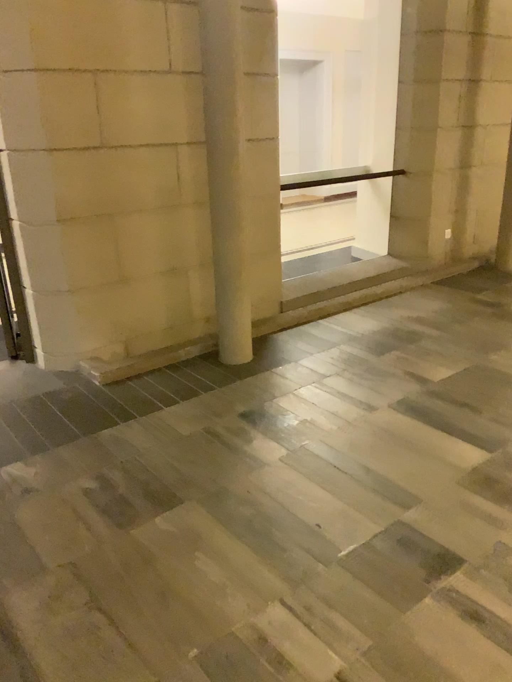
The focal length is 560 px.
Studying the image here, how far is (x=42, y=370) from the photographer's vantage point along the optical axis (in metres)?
3.54

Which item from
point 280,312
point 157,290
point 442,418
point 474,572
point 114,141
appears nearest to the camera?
point 474,572

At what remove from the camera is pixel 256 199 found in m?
4.06

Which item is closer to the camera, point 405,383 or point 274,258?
point 405,383

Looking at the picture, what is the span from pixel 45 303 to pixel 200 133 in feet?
4.81

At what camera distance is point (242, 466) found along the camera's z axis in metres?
2.52

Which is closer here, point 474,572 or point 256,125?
point 474,572

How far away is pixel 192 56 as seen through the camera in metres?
3.49

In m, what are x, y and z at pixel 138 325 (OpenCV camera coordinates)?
(-0.77, -0.06, 3.75)

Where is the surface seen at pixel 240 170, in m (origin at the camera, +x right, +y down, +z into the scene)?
(-0.10, -1.06, 3.68)

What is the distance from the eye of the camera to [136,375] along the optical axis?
136 inches

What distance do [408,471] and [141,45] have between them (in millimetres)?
2725

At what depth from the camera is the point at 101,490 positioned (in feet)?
7.77

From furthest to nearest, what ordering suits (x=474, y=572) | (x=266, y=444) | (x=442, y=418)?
(x=442, y=418) → (x=266, y=444) → (x=474, y=572)

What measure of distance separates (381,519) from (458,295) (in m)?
3.07

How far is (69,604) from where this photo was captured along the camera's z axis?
1811mm

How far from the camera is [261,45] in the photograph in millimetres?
3785

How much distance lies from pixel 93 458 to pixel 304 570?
1157 mm

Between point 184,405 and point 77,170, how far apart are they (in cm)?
147

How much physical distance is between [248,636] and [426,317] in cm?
311

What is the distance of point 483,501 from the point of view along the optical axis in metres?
2.24

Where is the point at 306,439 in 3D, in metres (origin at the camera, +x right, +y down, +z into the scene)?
(0.25, 0.51, 2.71)

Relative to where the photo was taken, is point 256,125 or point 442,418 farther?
point 256,125
